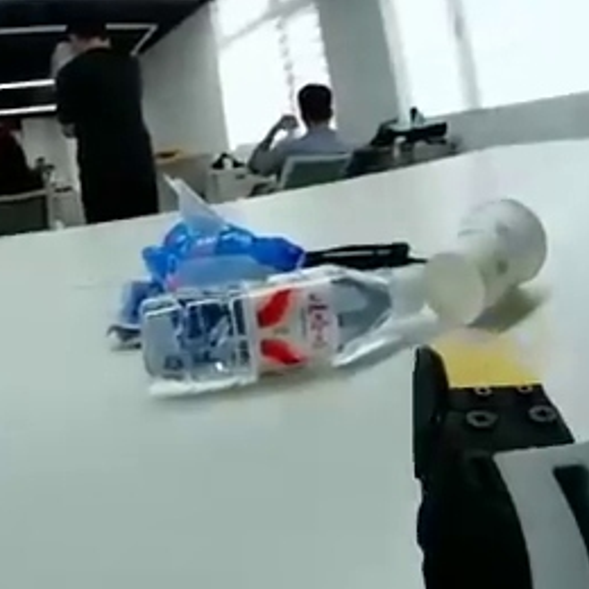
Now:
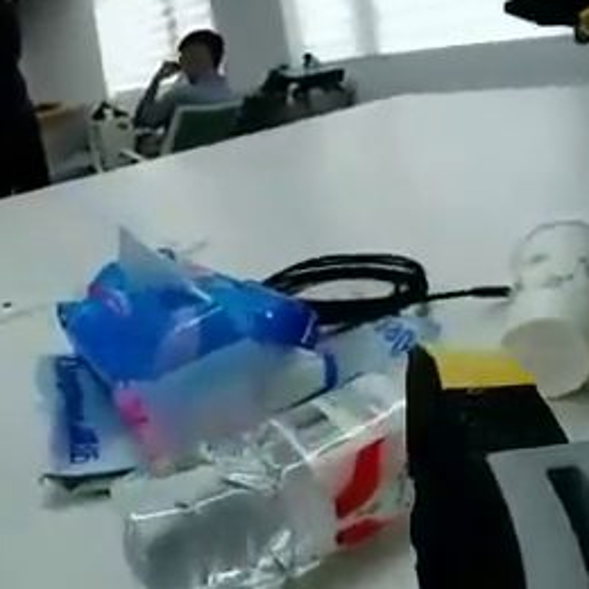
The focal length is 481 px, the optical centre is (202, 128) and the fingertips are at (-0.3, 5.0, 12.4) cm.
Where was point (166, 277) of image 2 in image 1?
[211, 224]
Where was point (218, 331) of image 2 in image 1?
[233, 247]
